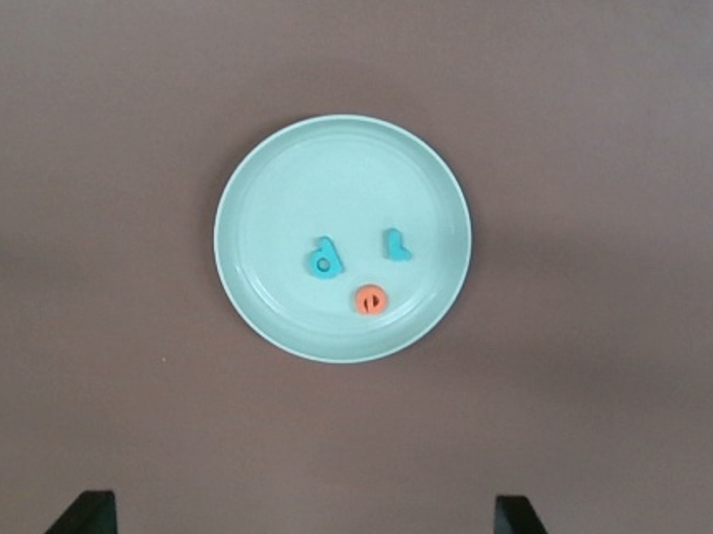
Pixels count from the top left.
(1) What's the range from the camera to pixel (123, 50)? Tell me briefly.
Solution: Relative to the camera, pixel (123, 50) sits at a depth of 47.1 cm.
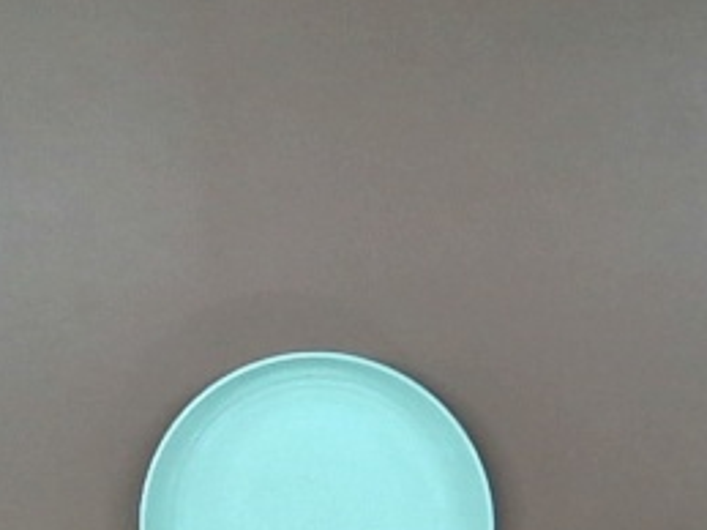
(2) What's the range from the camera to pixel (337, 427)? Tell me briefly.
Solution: Relative to the camera, pixel (337, 427) sits at a depth of 60.0 cm.
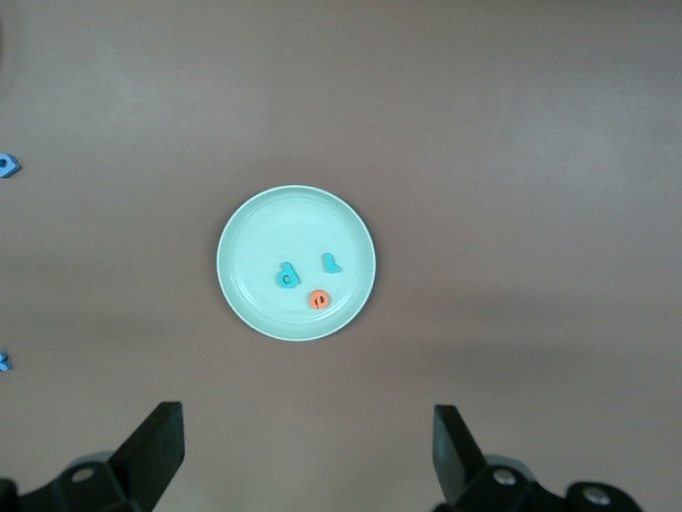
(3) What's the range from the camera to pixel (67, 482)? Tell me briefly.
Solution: Relative to the camera, pixel (67, 482) sits at a depth of 10.1 cm.
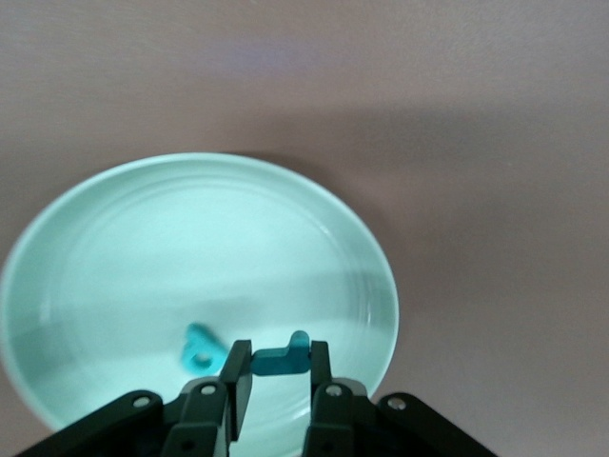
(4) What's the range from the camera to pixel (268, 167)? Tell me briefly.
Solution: Relative to the camera, pixel (268, 167) sits at a depth of 16.5 cm.
